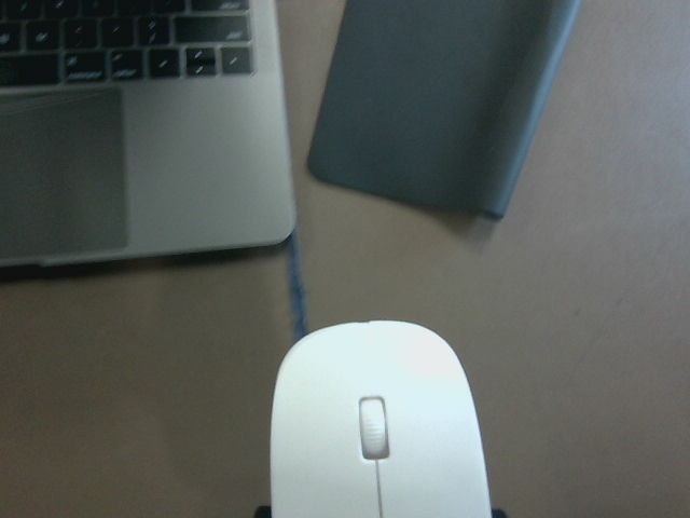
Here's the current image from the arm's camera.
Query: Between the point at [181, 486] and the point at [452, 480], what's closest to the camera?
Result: The point at [452, 480]
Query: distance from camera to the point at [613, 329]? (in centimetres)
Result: ~29.2cm
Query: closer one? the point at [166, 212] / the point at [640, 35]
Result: The point at [166, 212]
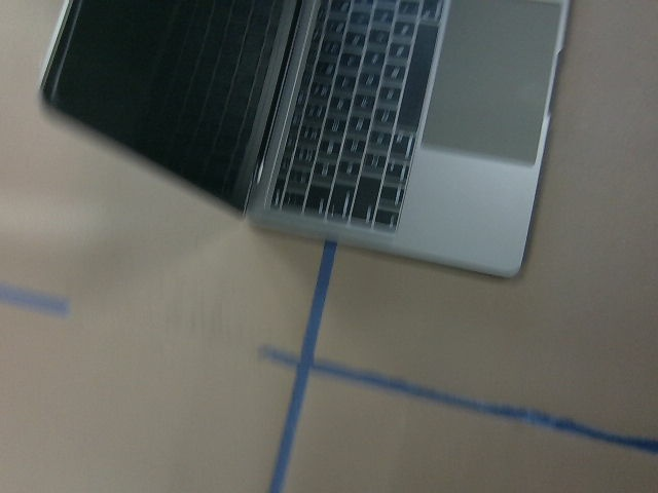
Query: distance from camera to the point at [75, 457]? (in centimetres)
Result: ~38.1cm
